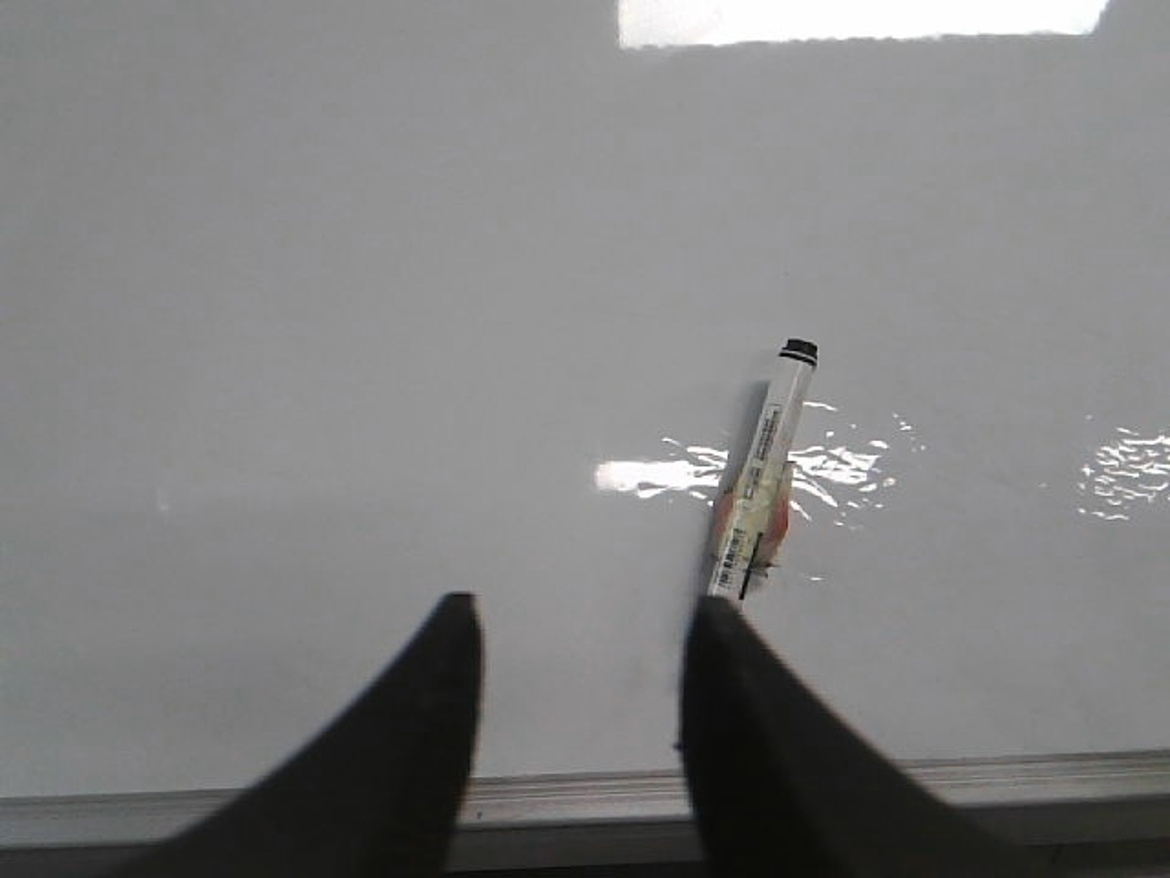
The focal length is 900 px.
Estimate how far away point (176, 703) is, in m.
0.36
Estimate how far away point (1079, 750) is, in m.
0.38
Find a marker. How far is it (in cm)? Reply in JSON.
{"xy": [766, 467], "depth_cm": 36.2}
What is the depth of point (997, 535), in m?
0.39
